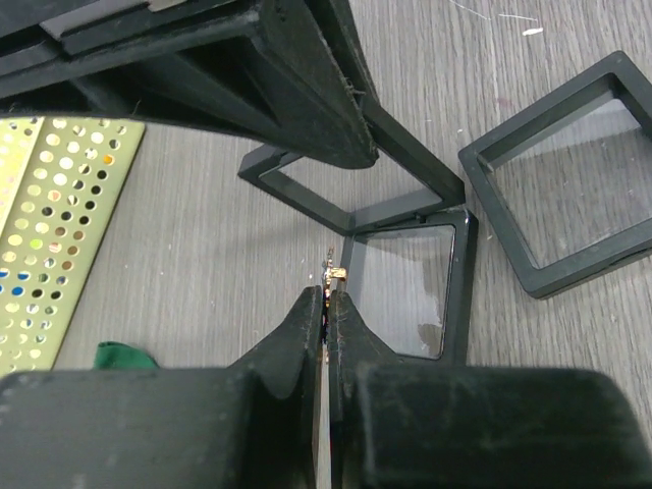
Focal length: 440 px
Query: Tell me the distance from the viewpoint to point (585, 128). Measure in inches. Use a full sentence.
Result: The camera is separated from point (585, 128) by 6.8 in.
Query: What's the distance between point (138, 199) and point (538, 31) (inches)? Use a full sentence.
Result: Point (138, 199) and point (538, 31) sit about 13.2 in from each other.
Query: Please give distance of point (585, 128) from point (517, 84). Measure in inches. Use a full sentence.
Result: From point (585, 128) to point (517, 84) it is 1.6 in.
